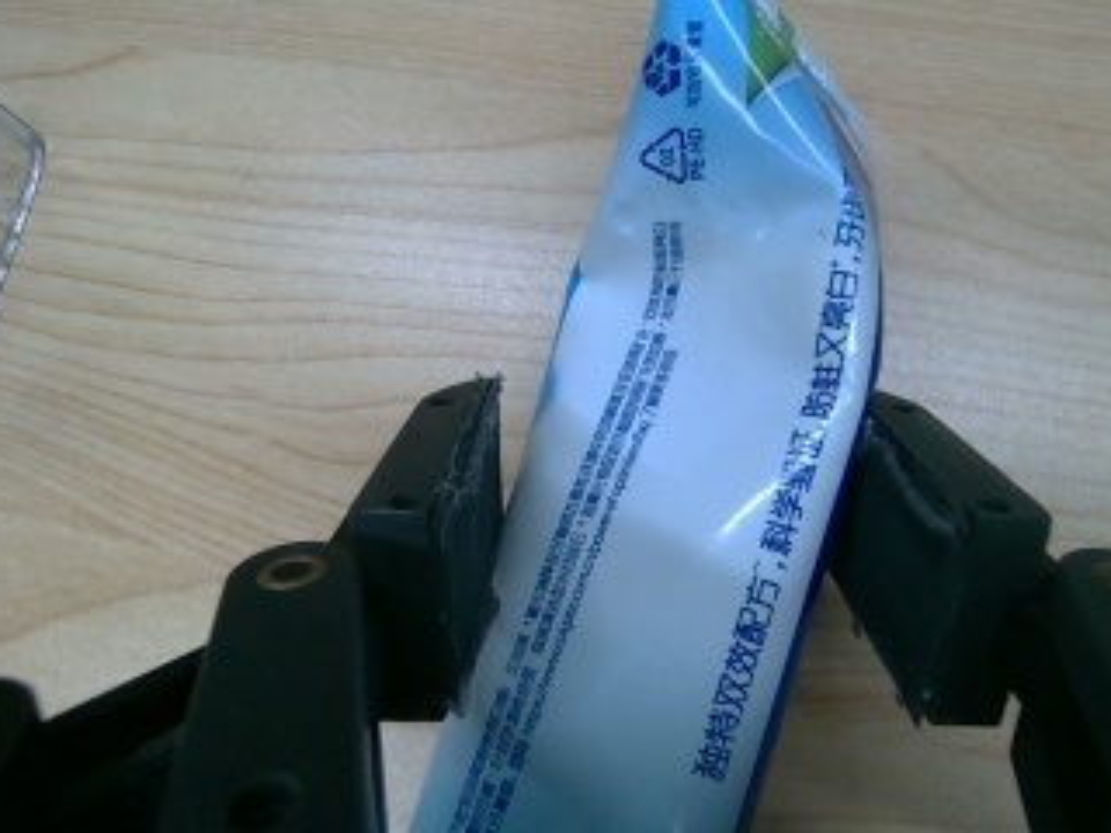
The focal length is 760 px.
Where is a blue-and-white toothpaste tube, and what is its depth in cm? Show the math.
Location: (709, 383)
Endpoints: (542, 401), (839, 487)
Apparent size = sqrt((839 - 542)^2 + (487 - 401)^2) = 309 px
Physical size: about 3.3 cm
Distance from the camera = focal length * physical size / apparent size = 760 * 3.3 / 309 = 8.1 cm
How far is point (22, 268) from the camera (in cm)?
14.6
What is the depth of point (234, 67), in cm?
15.1
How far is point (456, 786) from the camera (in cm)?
7.9
